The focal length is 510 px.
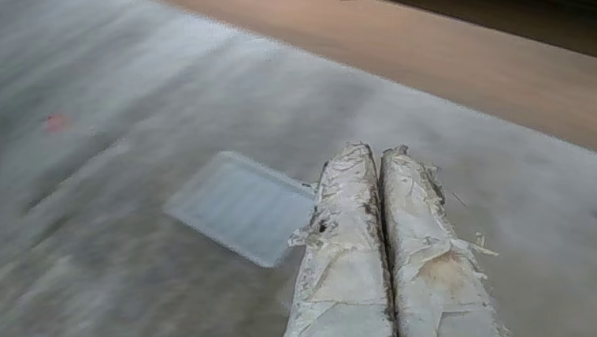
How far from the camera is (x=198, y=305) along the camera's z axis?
0.844 meters

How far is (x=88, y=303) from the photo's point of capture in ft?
2.884

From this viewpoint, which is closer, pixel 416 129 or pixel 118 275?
pixel 118 275

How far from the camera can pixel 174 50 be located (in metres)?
1.400

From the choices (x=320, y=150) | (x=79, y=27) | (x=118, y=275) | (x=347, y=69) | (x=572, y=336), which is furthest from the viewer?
(x=79, y=27)

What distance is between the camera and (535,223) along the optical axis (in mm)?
856

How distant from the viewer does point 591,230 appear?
2.722ft

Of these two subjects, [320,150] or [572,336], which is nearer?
[572,336]

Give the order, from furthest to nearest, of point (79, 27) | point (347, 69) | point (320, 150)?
1. point (79, 27)
2. point (347, 69)
3. point (320, 150)

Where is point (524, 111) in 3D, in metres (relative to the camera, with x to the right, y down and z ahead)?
(0.481, -0.121, 1.060)

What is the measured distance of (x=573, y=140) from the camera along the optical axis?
38.70 inches

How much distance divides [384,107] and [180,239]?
0.517 metres

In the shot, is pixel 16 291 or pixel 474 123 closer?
pixel 16 291

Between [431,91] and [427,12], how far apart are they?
0.335m

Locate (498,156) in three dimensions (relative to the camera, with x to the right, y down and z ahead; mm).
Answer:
(392, -23, 973)

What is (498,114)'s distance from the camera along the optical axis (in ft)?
3.498

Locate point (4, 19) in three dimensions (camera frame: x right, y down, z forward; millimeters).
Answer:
(-914, -461, 1661)

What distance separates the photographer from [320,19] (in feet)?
4.662

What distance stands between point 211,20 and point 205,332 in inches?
38.09

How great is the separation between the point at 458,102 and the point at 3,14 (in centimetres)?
143.9

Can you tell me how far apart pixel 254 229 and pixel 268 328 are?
0.203 m

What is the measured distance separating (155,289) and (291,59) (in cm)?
67.7

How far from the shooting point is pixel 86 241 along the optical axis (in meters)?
0.976
